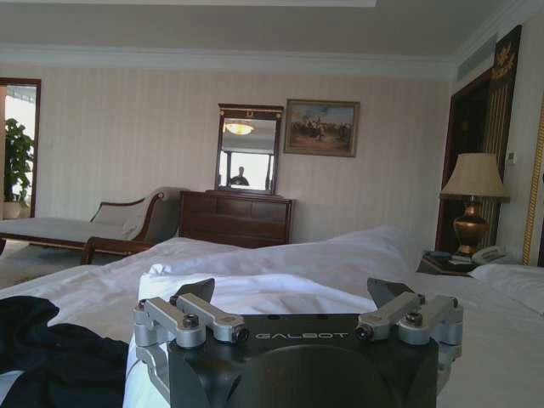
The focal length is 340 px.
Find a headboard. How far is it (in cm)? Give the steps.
Pixel: (231, 218)
Edge pixels: (180, 214), (290, 224)
Span in the image = sqrt((290 - 180)**2 + (224 - 214)**2) = 110 px
Real span ~ 113.2 cm
Depth = focal length * real span / span in the image = 340 * 113.2 / 110 = 349.9 cm
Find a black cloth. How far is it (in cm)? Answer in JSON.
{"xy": [72, 367], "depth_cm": 46.0}
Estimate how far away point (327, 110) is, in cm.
366.8
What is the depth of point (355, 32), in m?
3.110
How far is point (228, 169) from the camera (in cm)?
380.7
